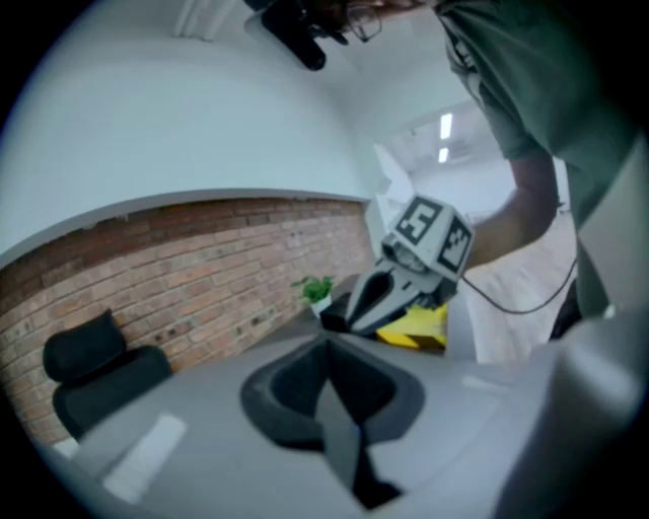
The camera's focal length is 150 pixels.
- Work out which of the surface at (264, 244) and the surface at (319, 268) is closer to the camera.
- the surface at (264, 244)
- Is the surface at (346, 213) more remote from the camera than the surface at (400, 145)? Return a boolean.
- false
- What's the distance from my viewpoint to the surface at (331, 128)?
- 124.3 cm
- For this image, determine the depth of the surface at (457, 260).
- 13.5 cm
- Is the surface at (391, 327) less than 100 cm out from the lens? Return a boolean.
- true
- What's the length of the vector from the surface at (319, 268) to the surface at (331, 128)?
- 138.1 cm
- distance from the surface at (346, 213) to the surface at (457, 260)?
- 139.0 cm
